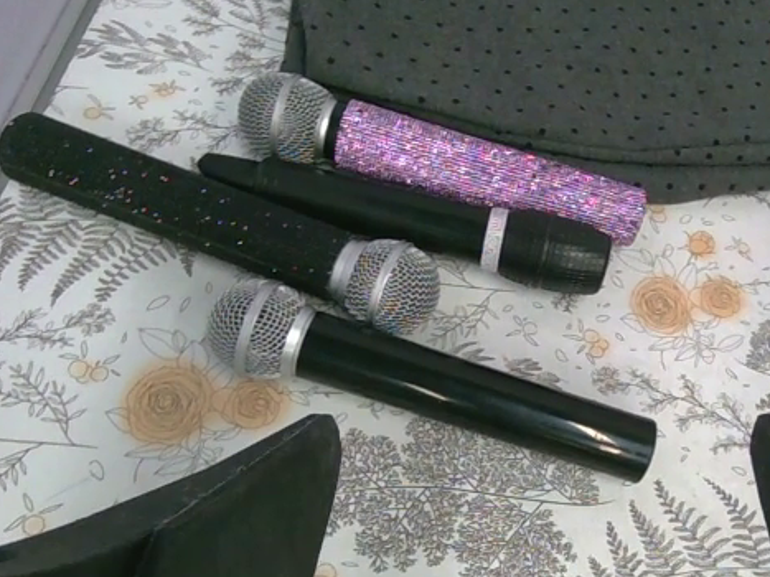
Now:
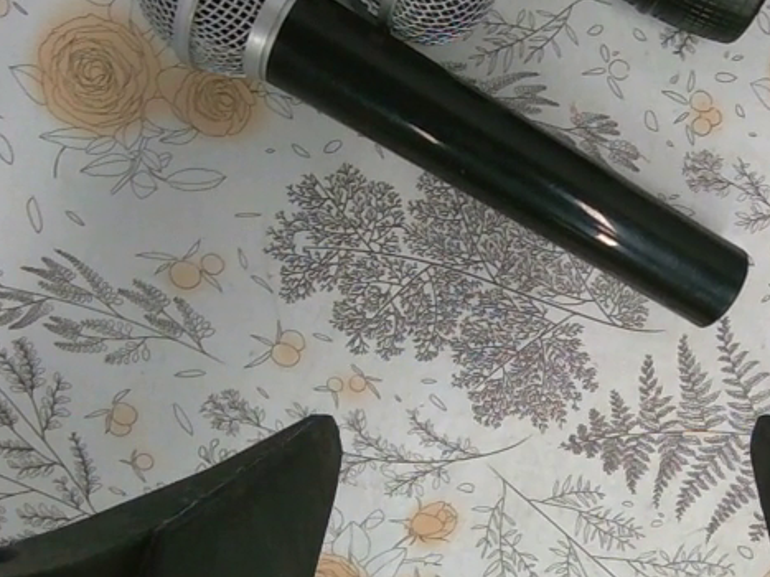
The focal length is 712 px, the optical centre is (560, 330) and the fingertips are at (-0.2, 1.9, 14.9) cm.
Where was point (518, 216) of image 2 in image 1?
[485, 429]
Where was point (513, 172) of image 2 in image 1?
[474, 398]
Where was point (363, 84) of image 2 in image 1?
[362, 360]
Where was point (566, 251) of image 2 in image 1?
[524, 452]
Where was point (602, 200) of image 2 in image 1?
[539, 403]
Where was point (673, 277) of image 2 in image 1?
[607, 448]
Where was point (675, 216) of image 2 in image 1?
[593, 404]
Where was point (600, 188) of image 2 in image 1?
[537, 394]
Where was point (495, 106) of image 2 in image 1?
[452, 358]
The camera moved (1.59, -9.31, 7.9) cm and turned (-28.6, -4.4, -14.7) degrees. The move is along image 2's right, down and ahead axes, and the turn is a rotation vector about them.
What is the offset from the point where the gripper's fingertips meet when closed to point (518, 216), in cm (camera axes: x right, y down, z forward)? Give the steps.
Match in image 1: (485, 429)
Lens distortion: small
Corrected for the turn = (485, 429) rotated by (28.6, 4.4, 14.7) degrees = (562, 49)
Parallax in y = 49 − 216 = -167 px
Pixels from centre = 49 − 330 = -281 px
Depth = (focal length × move down − pixels from centre × move ahead) / parallax = (712 × (-9.31) − (-281) × 7.9) / (-167) = (-6628.72 − (-2219.9)) / (-167) = -4408.82 / (-167) = 26.4 cm
Right of the camera = (x − centre x) × depth / focal length = (518 − 560) × 26.4 / 712 = -1.6 cm
Down from the camera = (y − centre y) × depth / focal length = (216 − 330) × 26.4 / 712 = -4.2 cm
Offset = (right, down, depth) − fingertips = (-1.6, -4.2, 26.4) − (-0.2, 1.9, 14.9) = (-1.4, -6.1, 11.5) cm
Between the fingers? no
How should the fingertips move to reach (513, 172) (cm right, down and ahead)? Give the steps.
Match in image 1: (474, 398)
Lens distortion: small
Corrected for the turn = (474, 398) rotated by (28.6, 4.4, 14.7) degrees = (558, 11)
Parallax in y = 11 − 172 = -161 px
Pixels from centre = 11 − 330 = -319 px
Depth = (focal length × move down − pixels from centre × move ahead) / parallax = (712 × (-9.31) − (-319) × 7.9) / (-161) = (-6628.72 − (-2520.1)) / (-161) = -4108.62 / (-161) = 25.5 cm
Right of the camera = (x − centre x) × depth / focal length = (513 − 560) × 25.5 / 712 = -1.7 cm
Down from the camera = (y − centre y) × depth / focal length = (172 − 330) × 25.5 / 712 = -5.7 cm
Offset = (right, down, depth) − fingertips = (-1.7, -5.7, 25.5) − (-0.2, 1.9, 14.9) = (-1.5, -7.6, 10.6) cm
Between the fingers? no
